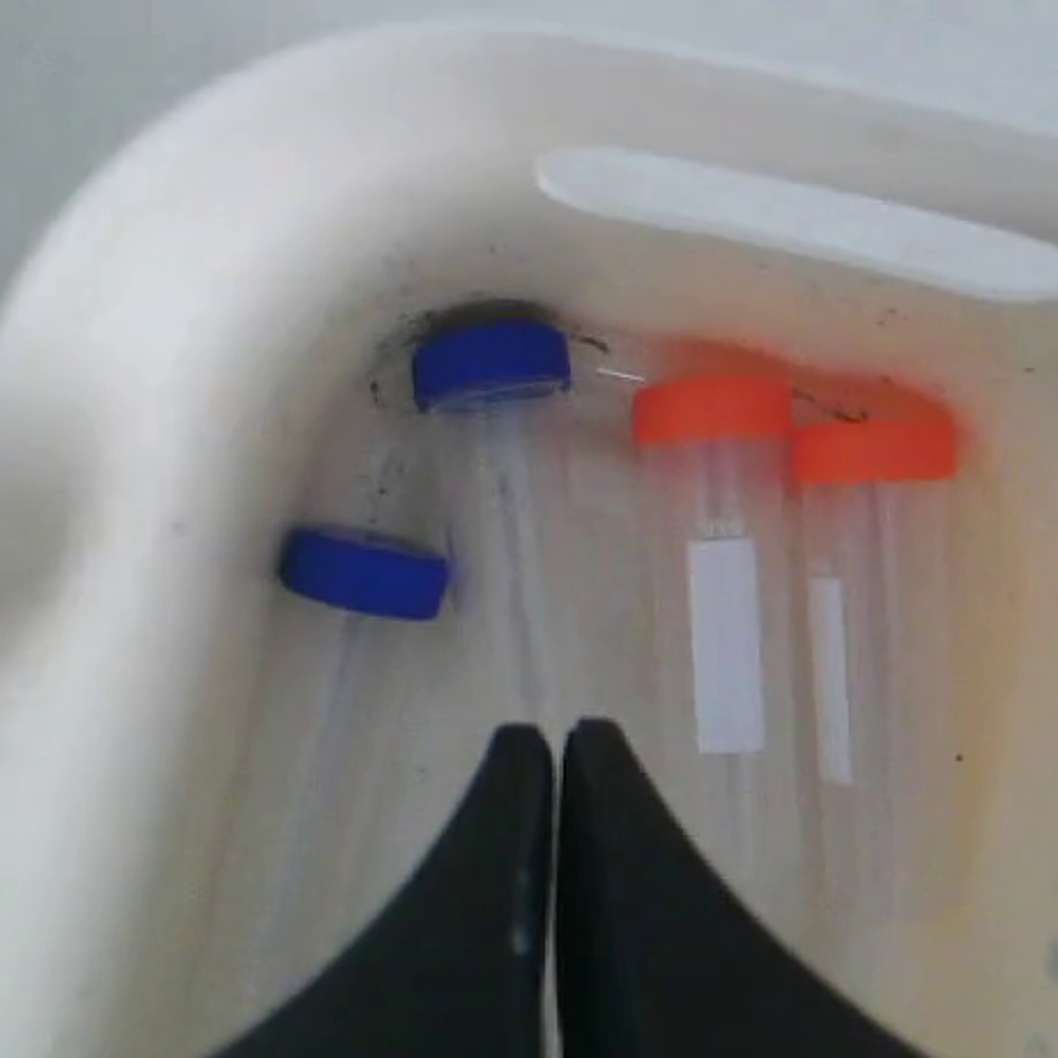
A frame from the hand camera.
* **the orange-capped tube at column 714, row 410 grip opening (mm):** 16
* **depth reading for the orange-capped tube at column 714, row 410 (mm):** 240
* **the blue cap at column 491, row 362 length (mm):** 32
